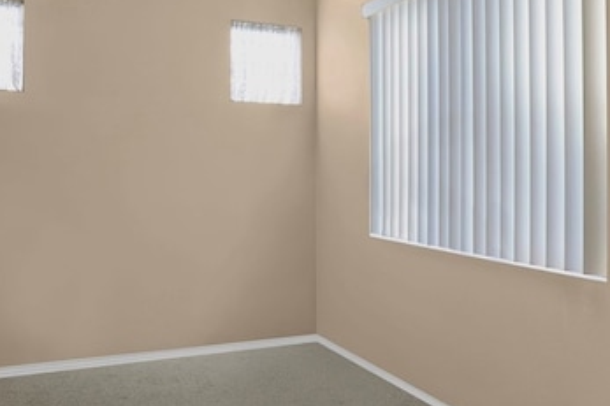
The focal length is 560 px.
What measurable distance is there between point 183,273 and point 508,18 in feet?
8.57

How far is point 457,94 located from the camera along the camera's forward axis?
123 inches

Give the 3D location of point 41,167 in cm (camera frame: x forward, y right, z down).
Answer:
(349, -172, -23)

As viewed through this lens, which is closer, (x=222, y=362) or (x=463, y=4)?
(x=463, y=4)

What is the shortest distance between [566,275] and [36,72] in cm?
318

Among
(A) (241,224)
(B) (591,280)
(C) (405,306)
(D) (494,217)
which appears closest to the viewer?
(B) (591,280)

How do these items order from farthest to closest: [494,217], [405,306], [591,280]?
1. [405,306]
2. [494,217]
3. [591,280]

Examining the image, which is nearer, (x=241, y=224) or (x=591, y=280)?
(x=591, y=280)

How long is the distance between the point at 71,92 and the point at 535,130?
276 centimetres

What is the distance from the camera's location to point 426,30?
329cm

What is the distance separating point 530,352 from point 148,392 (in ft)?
6.78

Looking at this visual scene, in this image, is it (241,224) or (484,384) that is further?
(241,224)

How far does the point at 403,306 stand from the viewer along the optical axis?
3544 mm

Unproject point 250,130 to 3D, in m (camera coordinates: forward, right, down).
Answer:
(4.18, -0.42, -0.55)

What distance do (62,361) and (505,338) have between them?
270 centimetres

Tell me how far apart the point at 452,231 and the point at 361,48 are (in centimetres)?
145

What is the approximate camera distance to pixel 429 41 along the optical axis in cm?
327

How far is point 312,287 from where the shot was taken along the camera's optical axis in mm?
4482

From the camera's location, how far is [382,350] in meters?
3.74

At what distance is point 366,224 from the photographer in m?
3.91

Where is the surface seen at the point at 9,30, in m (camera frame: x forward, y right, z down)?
(3.39, -1.91, -1.11)

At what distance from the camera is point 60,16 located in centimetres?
348

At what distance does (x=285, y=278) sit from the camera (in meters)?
4.37
